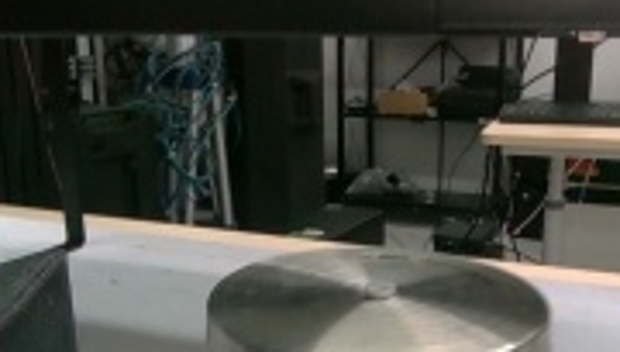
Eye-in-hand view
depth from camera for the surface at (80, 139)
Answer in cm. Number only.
197.6
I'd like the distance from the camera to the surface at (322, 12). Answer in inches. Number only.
7.4
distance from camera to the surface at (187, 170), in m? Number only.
2.347
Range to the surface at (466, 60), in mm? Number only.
3223
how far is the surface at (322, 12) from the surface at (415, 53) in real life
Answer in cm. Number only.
321.9
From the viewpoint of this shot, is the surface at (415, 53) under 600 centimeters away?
yes
